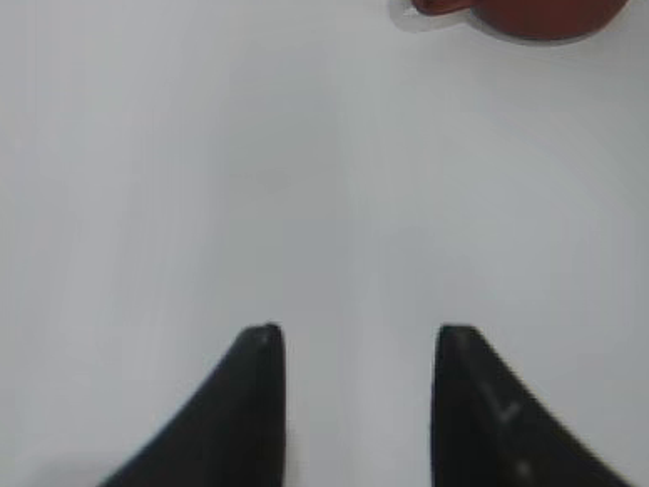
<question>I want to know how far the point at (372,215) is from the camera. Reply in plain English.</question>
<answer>The depth is 35.4 cm.</answer>
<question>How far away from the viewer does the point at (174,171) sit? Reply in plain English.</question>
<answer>The depth is 37.8 cm.</answer>
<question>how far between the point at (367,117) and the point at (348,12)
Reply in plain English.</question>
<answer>About 8.3 cm, straight-line.</answer>
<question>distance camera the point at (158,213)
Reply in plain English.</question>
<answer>Roughly 36.4 cm from the viewpoint.</answer>
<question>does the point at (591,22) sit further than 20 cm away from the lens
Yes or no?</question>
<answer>Yes</answer>
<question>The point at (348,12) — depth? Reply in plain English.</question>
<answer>Approximately 43.9 cm.</answer>
